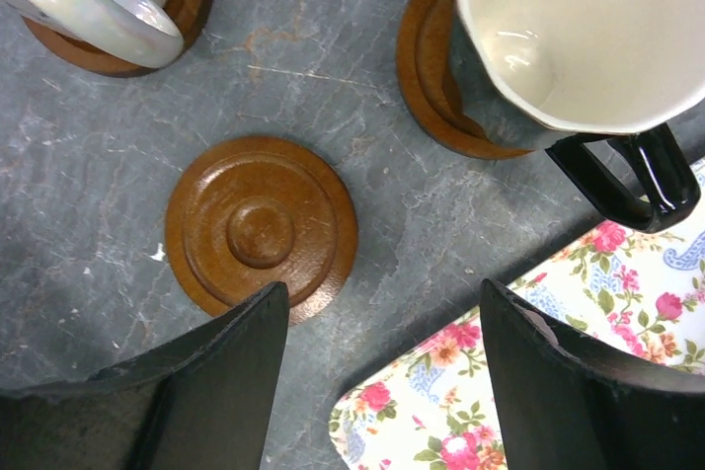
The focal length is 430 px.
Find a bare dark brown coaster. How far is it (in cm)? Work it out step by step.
Pixel: (261, 228)
Opposite edges: (165, 218), (357, 239)
Span in pixels = √((357 − 165)² + (239 − 218)²) = 193 px
Actual span ≈ 10.8 cm
Distance from the camera = focal length × actual span ÷ span in pixels = 430 × 10.8 ÷ 193 = 24.1 cm
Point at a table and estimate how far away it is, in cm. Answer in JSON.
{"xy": [72, 157], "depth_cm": 24.9}
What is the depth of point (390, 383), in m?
0.252
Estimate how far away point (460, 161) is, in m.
0.241
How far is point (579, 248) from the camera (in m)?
0.235
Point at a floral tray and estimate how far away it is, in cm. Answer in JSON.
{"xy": [653, 326], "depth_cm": 24.1}
